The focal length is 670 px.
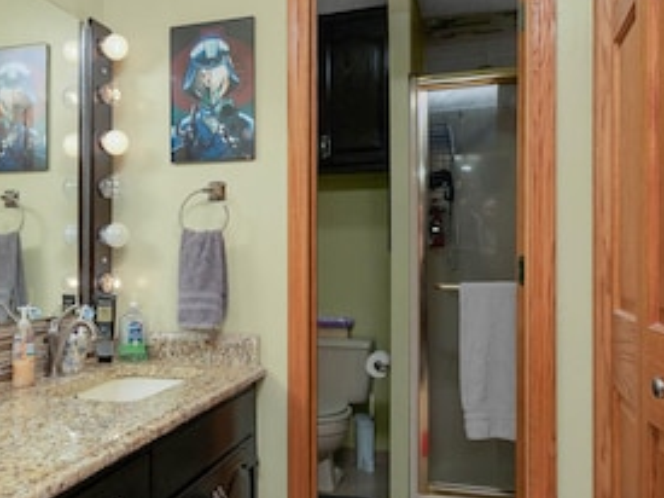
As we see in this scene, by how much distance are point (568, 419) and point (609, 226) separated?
0.58m

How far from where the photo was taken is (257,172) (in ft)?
7.12

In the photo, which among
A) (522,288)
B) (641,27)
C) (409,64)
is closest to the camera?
(641,27)

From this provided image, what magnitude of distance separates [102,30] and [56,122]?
1.41ft

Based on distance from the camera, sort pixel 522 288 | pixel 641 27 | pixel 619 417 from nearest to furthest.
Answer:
1. pixel 641 27
2. pixel 619 417
3. pixel 522 288

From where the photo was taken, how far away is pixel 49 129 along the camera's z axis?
1969mm

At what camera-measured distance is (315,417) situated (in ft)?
7.18

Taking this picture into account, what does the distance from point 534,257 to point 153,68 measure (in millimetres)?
1354

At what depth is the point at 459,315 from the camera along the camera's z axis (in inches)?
124

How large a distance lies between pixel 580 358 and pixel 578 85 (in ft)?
2.49

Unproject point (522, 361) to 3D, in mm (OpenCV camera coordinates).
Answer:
(535, 335, 2127)

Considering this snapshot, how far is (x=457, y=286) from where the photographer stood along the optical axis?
126 inches

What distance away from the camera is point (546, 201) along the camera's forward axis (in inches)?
80.5

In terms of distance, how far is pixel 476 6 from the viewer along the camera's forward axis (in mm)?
3714

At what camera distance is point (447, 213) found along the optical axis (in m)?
3.22

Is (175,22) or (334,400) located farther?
(334,400)

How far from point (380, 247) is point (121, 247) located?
6.12 feet

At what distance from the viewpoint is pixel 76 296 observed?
208 cm

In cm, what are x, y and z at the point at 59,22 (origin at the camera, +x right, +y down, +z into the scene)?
(-88, -72, 202)

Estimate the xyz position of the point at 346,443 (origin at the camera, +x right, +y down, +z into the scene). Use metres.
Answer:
(0.05, 1.08, 3.78)

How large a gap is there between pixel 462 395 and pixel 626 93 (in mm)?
1734

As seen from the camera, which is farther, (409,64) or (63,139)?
(409,64)

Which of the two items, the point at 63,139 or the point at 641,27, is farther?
the point at 63,139
